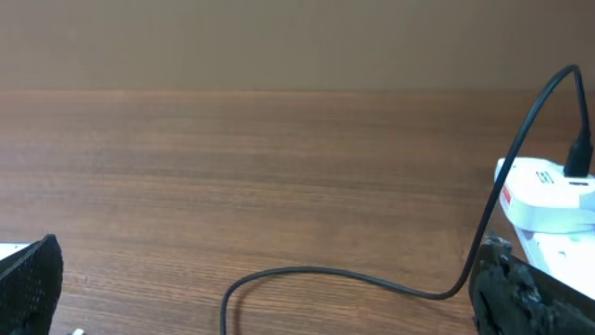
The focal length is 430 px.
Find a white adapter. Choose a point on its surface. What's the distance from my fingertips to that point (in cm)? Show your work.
Where the fingertips would meet: pixel (266, 263), depth ≈ 9.5 cm
White adapter: pixel (552, 202), depth ≈ 30.0 cm
Ahead = object depth - fingertip depth = 30.0 - 9.5 = 20.5 cm
Right of the fingertips ≈ 20.4 cm
Down from the fingertips ≈ 3.3 cm
Straight-line distance = √(ahead² + right² + down²) = √(20.5² + 20.4² + 3.3²) = 29.1 cm
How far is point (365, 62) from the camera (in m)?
0.61
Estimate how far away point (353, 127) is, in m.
0.53
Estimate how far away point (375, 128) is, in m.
0.52
